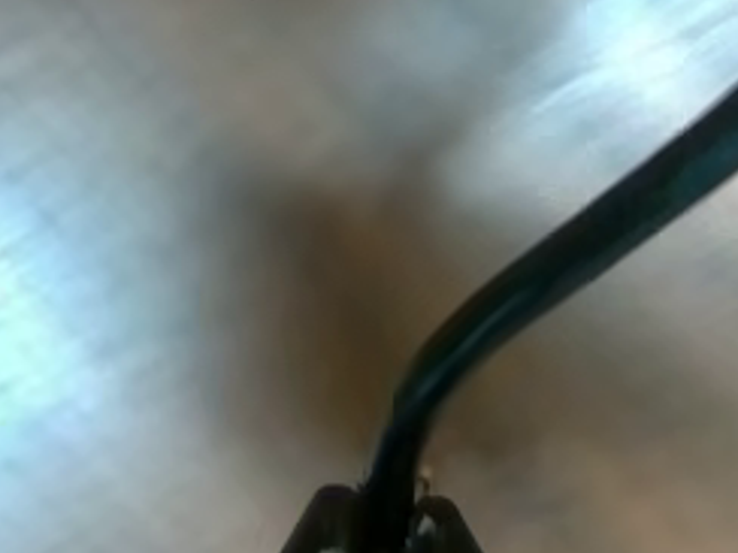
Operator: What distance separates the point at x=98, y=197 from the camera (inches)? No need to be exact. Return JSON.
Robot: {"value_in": 4}
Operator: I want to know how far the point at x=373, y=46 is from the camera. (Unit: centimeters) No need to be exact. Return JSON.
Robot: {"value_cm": 9}
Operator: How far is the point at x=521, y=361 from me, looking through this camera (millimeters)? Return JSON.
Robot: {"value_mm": 108}
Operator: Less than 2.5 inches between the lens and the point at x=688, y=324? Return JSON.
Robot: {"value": false}
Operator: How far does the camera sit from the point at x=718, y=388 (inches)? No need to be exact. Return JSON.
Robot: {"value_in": 4}
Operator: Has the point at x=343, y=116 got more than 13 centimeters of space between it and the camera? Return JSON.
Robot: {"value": false}
